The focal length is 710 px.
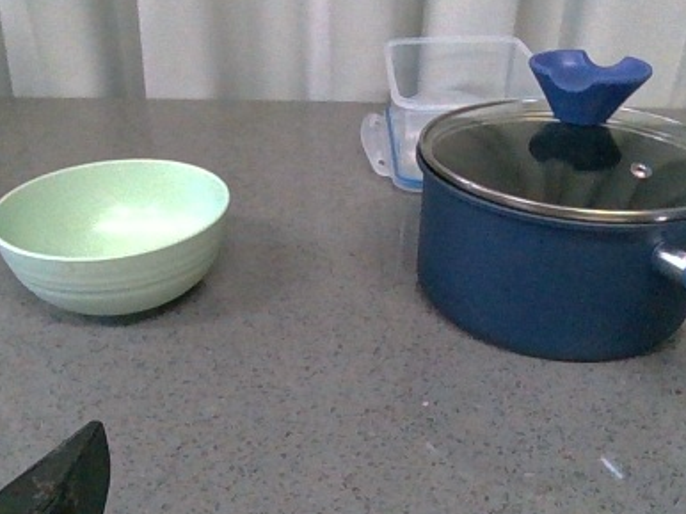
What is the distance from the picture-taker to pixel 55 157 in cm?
62.4

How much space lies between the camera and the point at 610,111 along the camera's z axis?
0.368m

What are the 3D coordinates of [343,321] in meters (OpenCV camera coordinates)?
(0.000, 0.036, 0.402)

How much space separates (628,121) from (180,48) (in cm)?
49.9

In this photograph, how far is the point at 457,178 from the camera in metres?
0.353

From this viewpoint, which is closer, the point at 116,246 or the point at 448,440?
the point at 448,440

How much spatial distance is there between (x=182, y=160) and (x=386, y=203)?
0.195 metres

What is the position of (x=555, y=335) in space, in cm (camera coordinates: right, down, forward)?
(10.8, 4.0, 36.1)

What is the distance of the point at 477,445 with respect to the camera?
12.42 inches

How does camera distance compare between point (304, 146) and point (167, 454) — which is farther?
point (304, 146)

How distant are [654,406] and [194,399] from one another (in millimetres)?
223

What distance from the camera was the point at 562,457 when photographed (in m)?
0.310

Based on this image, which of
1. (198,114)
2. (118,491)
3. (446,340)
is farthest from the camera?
(198,114)

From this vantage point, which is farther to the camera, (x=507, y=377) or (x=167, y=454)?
(x=507, y=377)

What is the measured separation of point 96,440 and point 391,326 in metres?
0.309

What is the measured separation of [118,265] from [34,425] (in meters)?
0.086

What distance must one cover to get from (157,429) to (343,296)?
14.5 centimetres

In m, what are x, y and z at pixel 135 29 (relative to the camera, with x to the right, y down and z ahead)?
(-0.222, -0.244, 0.761)

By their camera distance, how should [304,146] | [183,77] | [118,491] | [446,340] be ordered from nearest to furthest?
1. [118,491]
2. [446,340]
3. [304,146]
4. [183,77]

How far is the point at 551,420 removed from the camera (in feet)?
1.085

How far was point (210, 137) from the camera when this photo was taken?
0.666 m

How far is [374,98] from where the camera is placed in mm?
771

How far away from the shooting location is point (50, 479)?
0.269 feet
